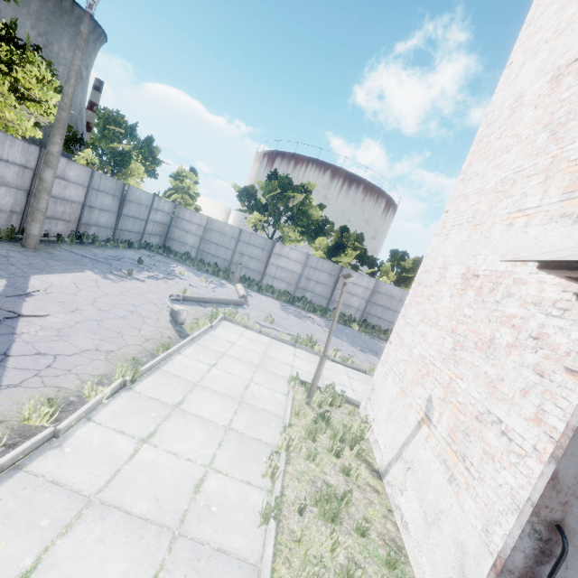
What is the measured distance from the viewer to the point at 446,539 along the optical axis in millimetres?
3443

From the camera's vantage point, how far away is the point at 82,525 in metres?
2.94

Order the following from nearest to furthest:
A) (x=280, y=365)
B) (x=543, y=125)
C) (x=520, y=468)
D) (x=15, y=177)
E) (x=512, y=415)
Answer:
1. (x=520, y=468)
2. (x=512, y=415)
3. (x=543, y=125)
4. (x=280, y=365)
5. (x=15, y=177)

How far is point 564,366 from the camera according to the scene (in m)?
2.83

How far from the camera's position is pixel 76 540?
2.79 m

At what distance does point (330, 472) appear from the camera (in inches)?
198

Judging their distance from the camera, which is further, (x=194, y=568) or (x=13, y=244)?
(x=13, y=244)

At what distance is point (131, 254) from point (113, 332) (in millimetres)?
11039

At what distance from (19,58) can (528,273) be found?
2146cm

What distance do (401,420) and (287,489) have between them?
2.49 m

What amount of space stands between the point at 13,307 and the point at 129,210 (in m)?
13.7

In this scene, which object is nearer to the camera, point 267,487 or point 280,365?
point 267,487

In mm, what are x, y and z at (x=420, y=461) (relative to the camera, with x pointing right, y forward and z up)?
(2032, 4469, -2660)

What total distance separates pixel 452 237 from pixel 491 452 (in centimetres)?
437

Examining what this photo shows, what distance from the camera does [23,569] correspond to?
2.47 m

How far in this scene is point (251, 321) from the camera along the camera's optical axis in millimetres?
12258

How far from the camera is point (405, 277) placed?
2595 centimetres

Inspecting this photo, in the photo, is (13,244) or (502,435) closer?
(502,435)

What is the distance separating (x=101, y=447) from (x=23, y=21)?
376 feet

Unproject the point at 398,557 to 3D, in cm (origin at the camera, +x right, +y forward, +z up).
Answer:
(139, 365, -340)

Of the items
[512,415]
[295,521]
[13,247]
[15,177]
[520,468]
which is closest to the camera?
[520,468]

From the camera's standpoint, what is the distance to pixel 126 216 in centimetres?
1830

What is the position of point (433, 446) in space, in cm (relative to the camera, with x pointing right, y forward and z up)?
(215, 430, -235)
